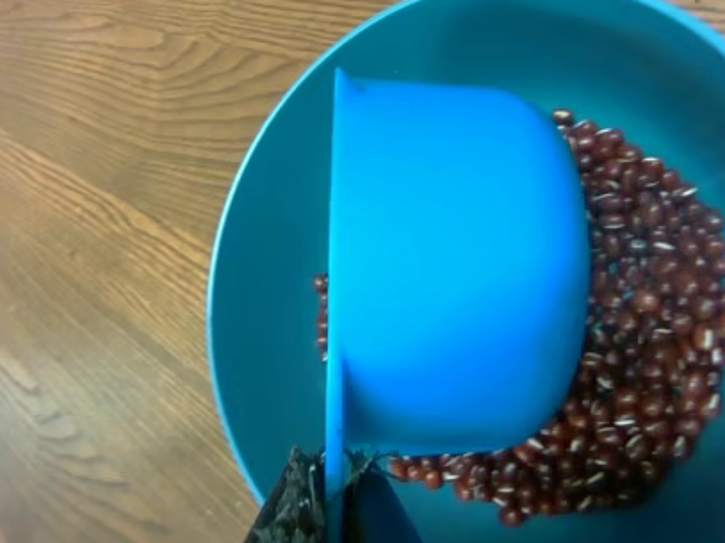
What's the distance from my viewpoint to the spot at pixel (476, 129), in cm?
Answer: approximately 10.6 centimetres
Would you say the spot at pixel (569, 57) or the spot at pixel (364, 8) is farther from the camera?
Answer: the spot at pixel (364, 8)
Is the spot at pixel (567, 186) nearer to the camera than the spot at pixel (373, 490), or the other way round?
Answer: the spot at pixel (373, 490)
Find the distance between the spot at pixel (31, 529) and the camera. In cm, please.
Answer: approximately 41.8 centimetres
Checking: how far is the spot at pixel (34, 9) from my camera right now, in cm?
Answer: approximately 53.1 centimetres
